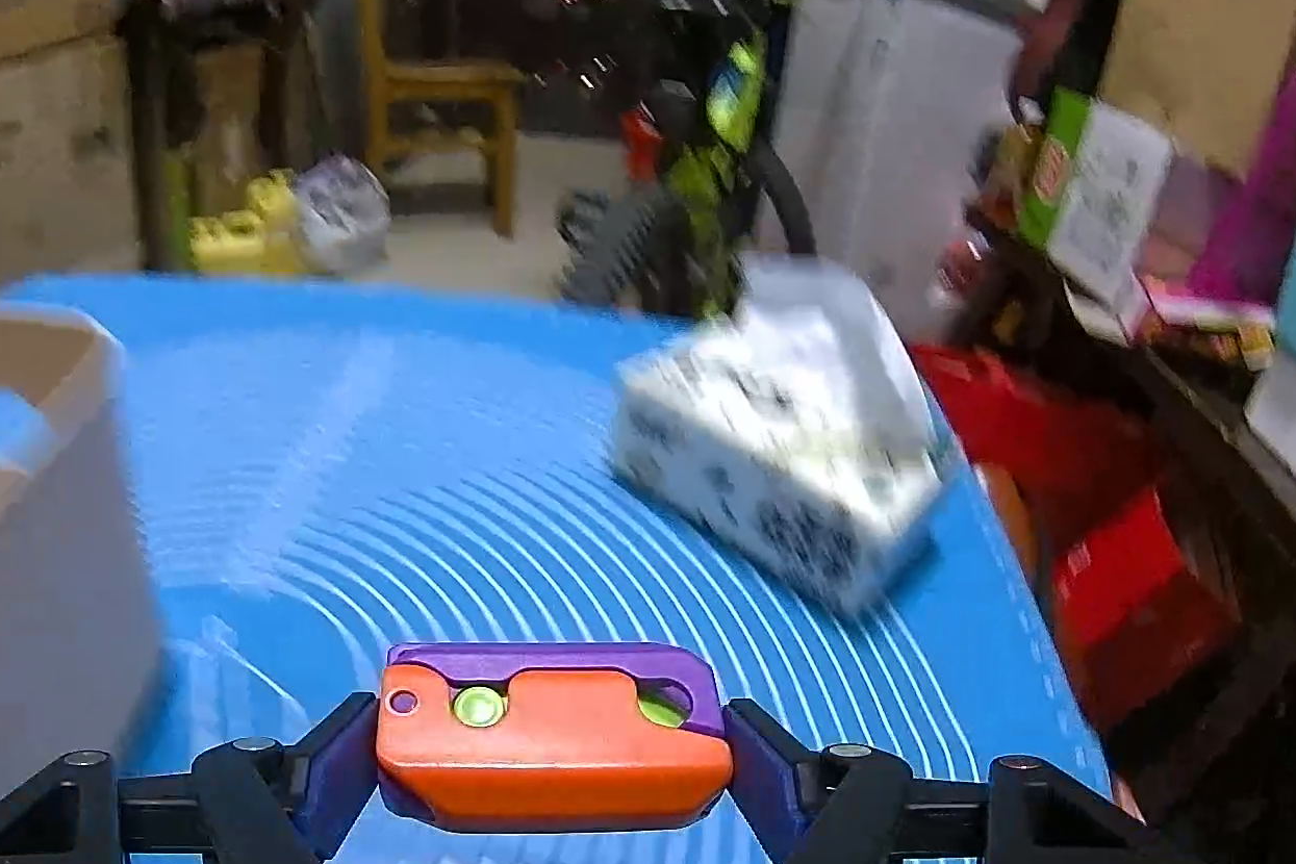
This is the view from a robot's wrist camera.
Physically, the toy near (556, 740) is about 5.8 cm in length.
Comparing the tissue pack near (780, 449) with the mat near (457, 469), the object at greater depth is the mat.
